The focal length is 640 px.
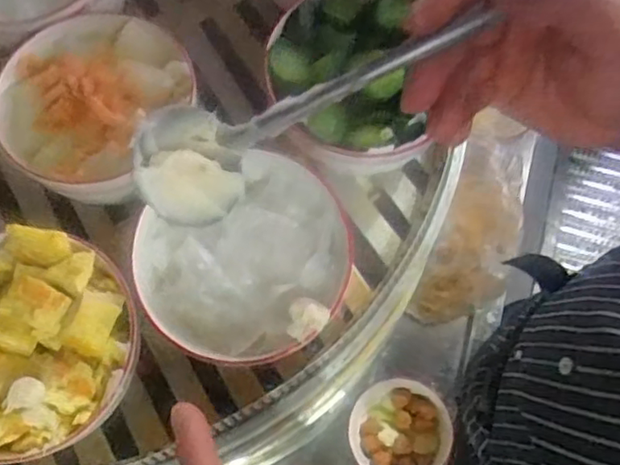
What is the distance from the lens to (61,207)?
443 millimetres

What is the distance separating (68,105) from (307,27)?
162mm

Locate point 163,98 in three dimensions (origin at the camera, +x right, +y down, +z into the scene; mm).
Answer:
(-96, -88, 417)

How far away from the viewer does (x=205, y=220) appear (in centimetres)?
27.8

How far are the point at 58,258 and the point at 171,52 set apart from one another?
0.16 m

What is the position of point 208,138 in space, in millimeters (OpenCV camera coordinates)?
(-46, -43, 289)

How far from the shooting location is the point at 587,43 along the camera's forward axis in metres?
0.26

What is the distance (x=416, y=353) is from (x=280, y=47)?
60.3 centimetres

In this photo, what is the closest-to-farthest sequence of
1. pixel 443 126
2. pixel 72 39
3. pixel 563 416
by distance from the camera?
pixel 443 126
pixel 72 39
pixel 563 416

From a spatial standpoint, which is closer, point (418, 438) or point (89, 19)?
point (89, 19)

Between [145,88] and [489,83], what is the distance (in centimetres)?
22.6

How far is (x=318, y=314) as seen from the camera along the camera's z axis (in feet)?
1.17

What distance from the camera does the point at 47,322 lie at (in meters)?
0.35

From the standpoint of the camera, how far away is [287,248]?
39.1cm

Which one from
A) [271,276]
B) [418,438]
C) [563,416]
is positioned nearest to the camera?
[271,276]

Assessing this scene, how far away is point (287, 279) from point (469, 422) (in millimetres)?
332

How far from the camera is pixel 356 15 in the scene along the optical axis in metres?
0.43

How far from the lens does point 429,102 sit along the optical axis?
0.28m

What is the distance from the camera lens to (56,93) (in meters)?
0.40

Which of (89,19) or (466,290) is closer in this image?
(89,19)

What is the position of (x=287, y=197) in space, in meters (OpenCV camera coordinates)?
(-0.015, -0.023, 0.414)

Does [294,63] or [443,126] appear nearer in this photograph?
[443,126]

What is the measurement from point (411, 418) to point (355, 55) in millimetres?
557
